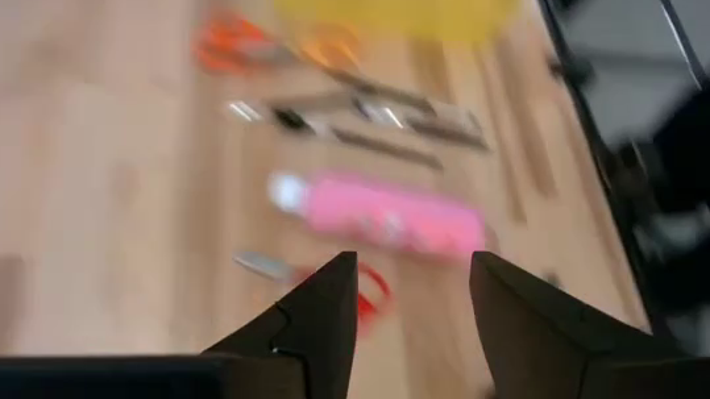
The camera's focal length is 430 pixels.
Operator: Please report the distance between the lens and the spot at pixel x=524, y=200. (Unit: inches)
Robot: approximately 16 inches
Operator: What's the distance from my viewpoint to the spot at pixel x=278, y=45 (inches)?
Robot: approximately 17 inches
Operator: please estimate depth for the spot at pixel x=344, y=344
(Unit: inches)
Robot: approximately 3 inches
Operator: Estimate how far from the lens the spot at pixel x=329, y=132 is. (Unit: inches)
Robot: approximately 16 inches
